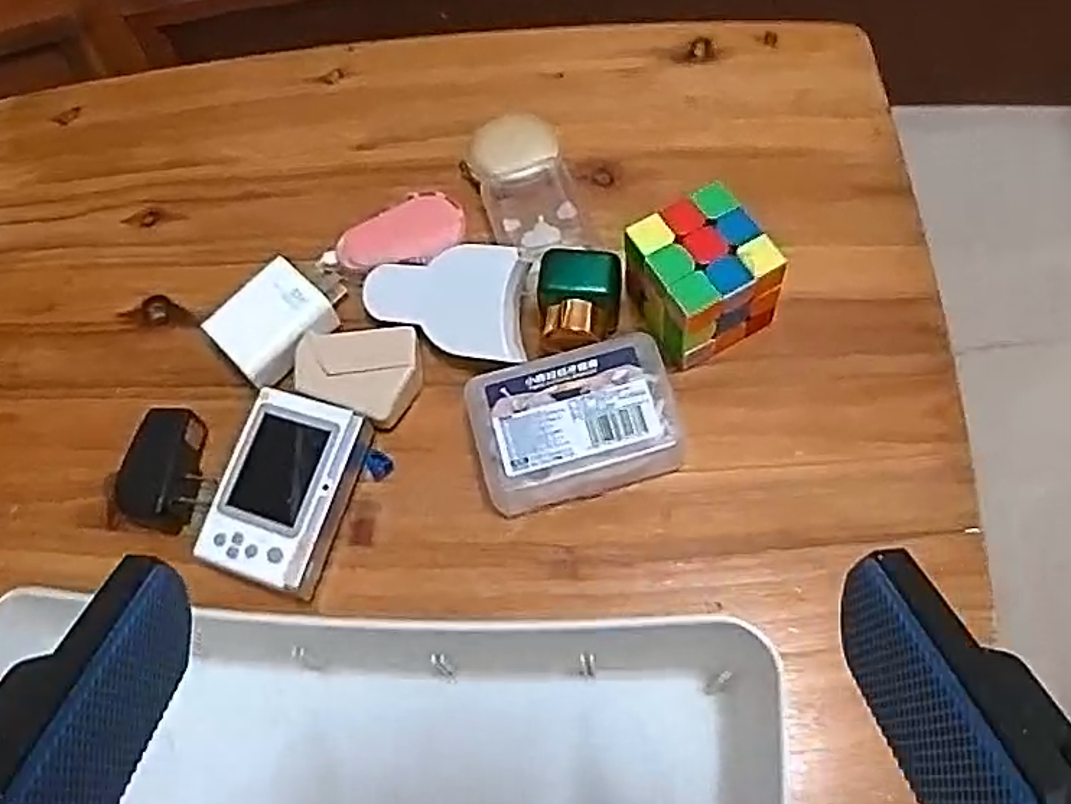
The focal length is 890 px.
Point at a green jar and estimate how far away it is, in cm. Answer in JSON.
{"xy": [578, 295], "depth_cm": 39.6}
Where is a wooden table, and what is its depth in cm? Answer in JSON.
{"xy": [70, 194], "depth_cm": 51.2}
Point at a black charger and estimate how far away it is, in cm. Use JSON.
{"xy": [159, 471], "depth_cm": 38.8}
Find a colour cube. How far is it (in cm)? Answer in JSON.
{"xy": [706, 272], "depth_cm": 37.3}
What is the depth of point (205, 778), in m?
0.334
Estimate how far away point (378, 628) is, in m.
0.287
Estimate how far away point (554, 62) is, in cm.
51.3
